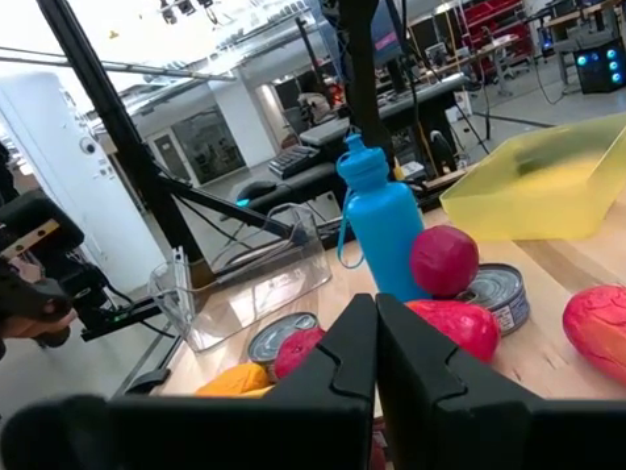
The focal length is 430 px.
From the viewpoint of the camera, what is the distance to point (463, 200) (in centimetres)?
53.8

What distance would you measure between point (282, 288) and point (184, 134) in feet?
16.823

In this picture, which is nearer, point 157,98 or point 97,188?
point 97,188

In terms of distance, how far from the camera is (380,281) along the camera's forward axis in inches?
18.38

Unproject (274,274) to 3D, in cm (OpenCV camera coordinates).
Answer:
(-6.7, 6.9, 75.6)

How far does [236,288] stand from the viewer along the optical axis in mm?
764

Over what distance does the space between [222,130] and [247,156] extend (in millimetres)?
431

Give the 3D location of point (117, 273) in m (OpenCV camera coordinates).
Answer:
(-2.013, 0.394, 4.505)

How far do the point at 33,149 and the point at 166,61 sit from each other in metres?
1.861

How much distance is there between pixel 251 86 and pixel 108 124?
500.8 centimetres

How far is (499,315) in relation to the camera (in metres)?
0.363

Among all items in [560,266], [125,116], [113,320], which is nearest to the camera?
[560,266]

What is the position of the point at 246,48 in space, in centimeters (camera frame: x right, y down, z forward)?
(-81.6, -231.1, 534.1)

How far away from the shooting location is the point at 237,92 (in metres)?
5.424

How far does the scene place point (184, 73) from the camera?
5.275m

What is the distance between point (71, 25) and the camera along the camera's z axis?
2.298ft

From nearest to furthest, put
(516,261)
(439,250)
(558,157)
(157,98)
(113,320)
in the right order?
(439,250), (516,261), (558,157), (113,320), (157,98)

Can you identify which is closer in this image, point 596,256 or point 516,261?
point 596,256

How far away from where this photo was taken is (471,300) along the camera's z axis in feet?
1.276

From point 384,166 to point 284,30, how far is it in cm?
552.8

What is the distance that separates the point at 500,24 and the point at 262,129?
3.285 m

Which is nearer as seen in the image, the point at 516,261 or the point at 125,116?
the point at 516,261

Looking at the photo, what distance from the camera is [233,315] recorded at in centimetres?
65.6
